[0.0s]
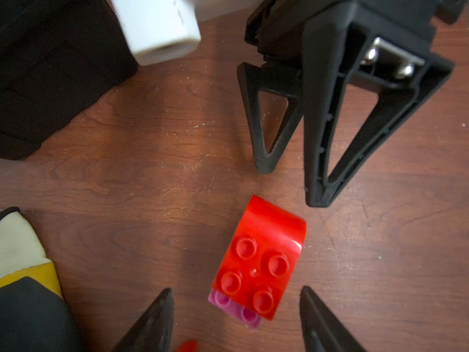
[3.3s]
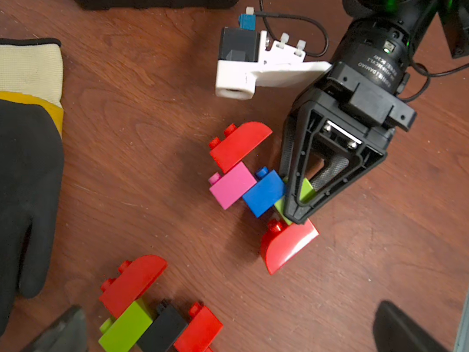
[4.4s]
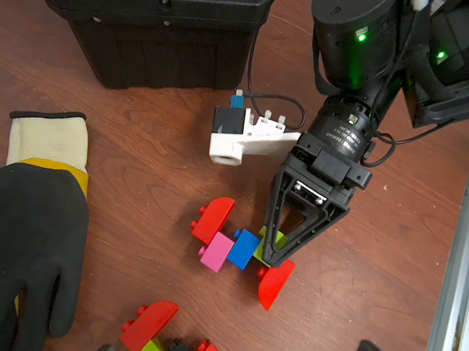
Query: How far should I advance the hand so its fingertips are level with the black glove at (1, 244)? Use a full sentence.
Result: Measured along the approach axis, the fingertips are short of the black glove at (1, 244) by 12.2 cm.
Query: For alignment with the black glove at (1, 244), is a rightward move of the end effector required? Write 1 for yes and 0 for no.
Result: 0
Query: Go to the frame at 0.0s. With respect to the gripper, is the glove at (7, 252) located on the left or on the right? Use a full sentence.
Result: Relative to the end effector, the glove at (7, 252) falls on the left.
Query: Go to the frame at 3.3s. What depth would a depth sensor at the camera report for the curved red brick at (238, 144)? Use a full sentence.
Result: Relative to the camera, the curved red brick at (238, 144) sits at a depth of 22.6 cm.
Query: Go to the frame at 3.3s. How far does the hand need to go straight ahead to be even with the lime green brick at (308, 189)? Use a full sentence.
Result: Counting only the direction the gripper points, the lime green brick at (308, 189) is ahead of the jaw tips by 11.9 cm.
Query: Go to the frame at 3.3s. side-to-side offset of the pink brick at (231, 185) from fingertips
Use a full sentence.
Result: The arm's lateral step to align the jaws with the pink brick at (231, 185) is 0.2 cm left.
